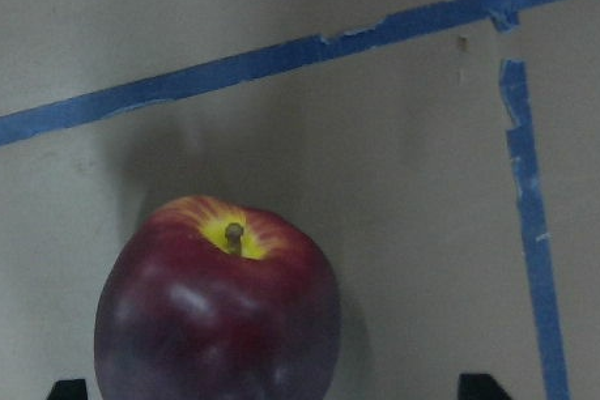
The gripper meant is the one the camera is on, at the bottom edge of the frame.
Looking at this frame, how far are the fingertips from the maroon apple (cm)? 2 cm
